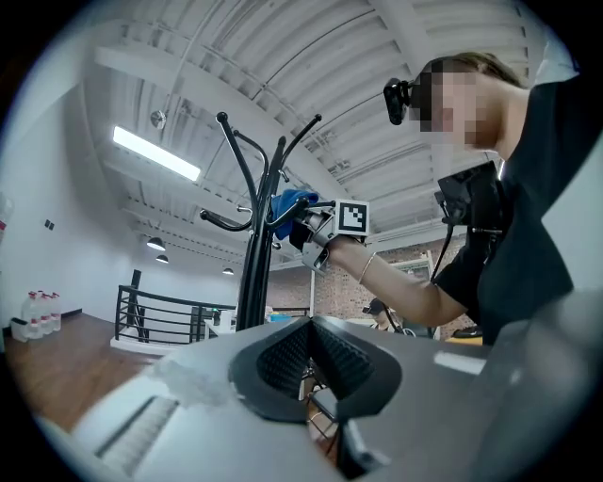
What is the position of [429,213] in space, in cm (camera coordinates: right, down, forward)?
(282.0, -71.4, 261.4)

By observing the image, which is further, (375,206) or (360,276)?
(375,206)

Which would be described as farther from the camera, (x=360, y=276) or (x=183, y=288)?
(x=183, y=288)

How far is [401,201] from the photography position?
2.358 m

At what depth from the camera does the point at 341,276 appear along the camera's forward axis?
3.719 meters

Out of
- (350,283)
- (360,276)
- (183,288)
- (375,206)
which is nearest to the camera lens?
(360,276)

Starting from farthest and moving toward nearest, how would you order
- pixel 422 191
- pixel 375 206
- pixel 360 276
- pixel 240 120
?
pixel 375 206
pixel 422 191
pixel 240 120
pixel 360 276

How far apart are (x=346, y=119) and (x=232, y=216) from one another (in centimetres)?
252.6

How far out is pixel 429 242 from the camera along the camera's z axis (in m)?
2.590

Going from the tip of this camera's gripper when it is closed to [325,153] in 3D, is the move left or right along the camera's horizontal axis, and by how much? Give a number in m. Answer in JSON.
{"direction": "right", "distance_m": 0.263}

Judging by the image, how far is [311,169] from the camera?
1590mm

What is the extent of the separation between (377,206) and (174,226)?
4.990 metres

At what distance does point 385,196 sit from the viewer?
7.774 ft

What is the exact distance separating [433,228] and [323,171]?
107.88 inches

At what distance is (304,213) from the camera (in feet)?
0.927

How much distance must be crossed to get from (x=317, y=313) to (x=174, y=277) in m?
5.435

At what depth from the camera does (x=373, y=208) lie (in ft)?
8.720

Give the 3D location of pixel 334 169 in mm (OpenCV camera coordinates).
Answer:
(437, -1094, 1930)

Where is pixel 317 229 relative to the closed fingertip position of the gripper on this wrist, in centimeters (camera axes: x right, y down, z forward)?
(1.7, -8.3, 16.1)

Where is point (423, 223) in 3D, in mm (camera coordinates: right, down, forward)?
(2330, -413, 2330)

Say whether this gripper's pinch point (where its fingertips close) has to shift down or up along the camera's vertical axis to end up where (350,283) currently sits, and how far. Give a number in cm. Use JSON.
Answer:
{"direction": "down", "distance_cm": 95.7}

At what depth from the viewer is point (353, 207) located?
0.825 feet

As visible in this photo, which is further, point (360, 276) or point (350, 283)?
point (350, 283)

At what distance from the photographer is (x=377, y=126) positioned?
4.136ft

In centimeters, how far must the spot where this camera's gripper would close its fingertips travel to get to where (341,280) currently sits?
381.5

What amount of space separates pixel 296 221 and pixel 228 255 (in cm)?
613.1

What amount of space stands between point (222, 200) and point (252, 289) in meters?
2.905
